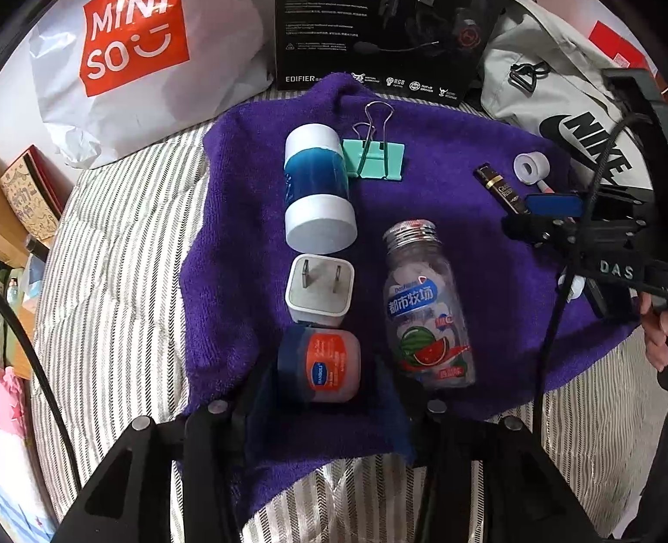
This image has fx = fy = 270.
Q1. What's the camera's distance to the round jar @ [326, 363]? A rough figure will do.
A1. Approximately 0.11 metres.

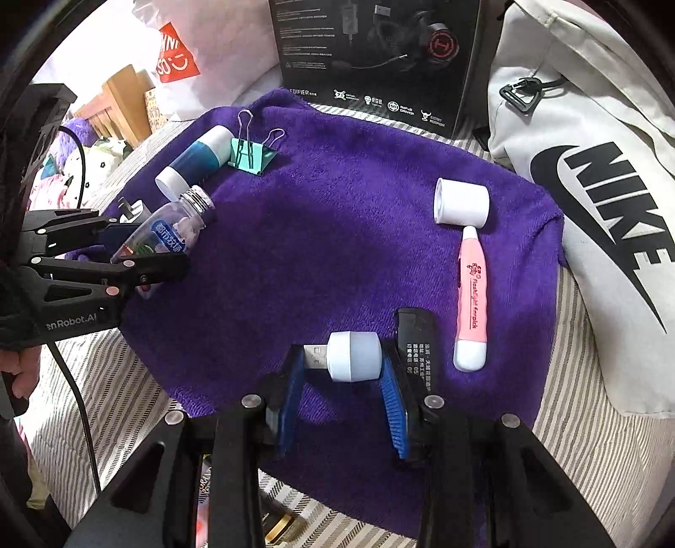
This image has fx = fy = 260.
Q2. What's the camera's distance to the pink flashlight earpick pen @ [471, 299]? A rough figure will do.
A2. Approximately 0.12 metres.

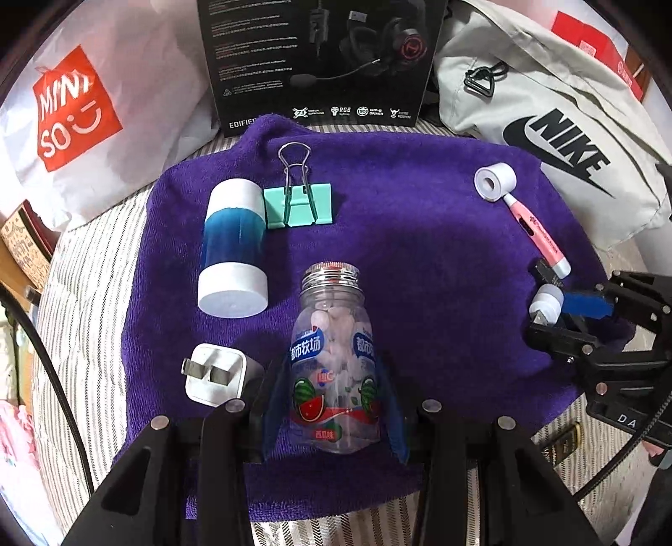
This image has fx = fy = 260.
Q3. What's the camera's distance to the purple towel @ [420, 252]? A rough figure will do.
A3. Approximately 0.16 metres.

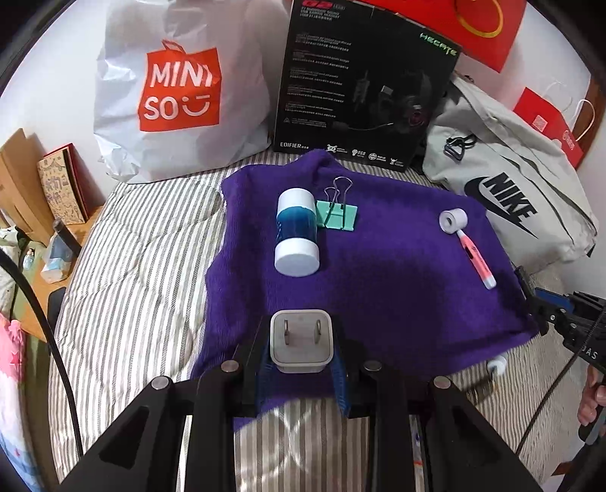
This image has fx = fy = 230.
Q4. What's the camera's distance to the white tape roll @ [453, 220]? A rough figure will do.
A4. Approximately 0.24 metres.

